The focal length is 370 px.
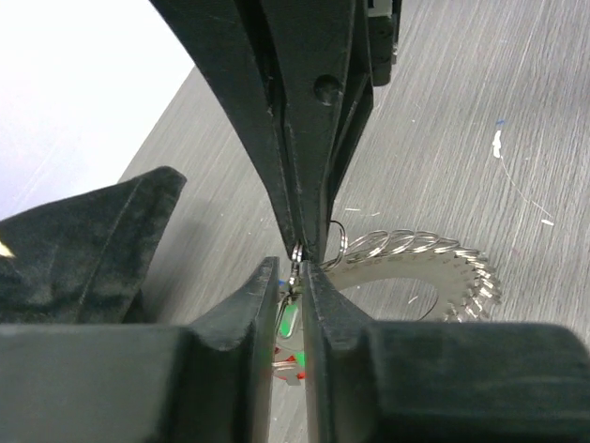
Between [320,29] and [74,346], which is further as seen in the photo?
[320,29]

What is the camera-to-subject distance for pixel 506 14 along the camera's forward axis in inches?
16.54

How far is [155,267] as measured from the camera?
1.576 feet

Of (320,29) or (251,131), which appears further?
(251,131)

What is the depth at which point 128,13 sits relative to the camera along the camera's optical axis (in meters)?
0.61

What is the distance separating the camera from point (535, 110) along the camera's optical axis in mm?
348

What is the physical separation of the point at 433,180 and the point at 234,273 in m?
0.23

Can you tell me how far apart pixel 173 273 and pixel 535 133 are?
16.59 inches

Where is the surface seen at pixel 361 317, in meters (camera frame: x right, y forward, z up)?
(0.016, 0.087, -0.023)

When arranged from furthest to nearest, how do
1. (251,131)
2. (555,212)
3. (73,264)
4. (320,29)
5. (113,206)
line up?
(113,206), (73,264), (555,212), (251,131), (320,29)

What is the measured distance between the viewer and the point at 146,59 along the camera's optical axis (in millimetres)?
655

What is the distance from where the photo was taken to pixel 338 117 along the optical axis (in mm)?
113

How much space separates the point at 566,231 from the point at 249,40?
0.30 metres

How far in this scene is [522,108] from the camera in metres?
0.35

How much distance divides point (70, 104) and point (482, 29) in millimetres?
591

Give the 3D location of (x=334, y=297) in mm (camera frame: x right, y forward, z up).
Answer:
(11, 100, -20)

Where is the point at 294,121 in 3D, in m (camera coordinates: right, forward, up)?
(0.000, 0.115, 0.031)

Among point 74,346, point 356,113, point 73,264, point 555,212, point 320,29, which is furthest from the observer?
point 73,264

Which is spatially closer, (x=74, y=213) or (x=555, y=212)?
(x=555, y=212)

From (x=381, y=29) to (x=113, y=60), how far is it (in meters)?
0.63

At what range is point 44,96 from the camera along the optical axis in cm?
54.4

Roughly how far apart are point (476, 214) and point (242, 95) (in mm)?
281

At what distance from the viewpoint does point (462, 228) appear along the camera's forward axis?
0.33m
